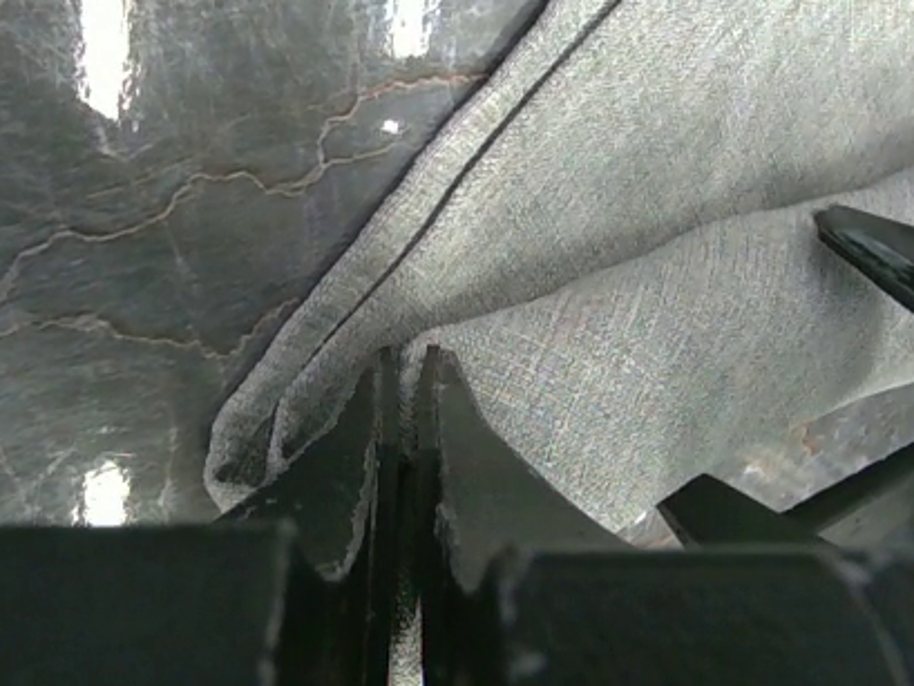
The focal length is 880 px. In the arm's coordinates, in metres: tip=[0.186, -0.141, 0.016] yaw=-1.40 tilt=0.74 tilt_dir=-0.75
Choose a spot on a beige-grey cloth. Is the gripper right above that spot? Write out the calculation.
Beige-grey cloth: pixel (745, 59)
Spot straight below the gripper: (379, 346)
Offset right in the picture ≈ 0.094 m
Offset up in the picture ≈ 0.039 m
Picture right, in the arm's axes = (cos(yaw), sin(yaw)) = (cos(-1.40), sin(-1.40)) = (0.170, -0.985)
Picture up, in the arm's axes = (-sin(yaw), cos(yaw)) = (0.985, 0.170)
Move = offset right × picture right + offset up × picture up = 0.094 × (0.170, -0.985) + 0.039 × (0.985, 0.170) = (0.054, -0.086) m
Target = tip + move = (0.186, -0.141) + (0.054, -0.086) = (0.240, -0.227) m
Distance to move = √(0.054² + (-0.086)²) = 0.102 m
Lined up (within 0.02 m)? 0.102 ≥ 0.02, so no
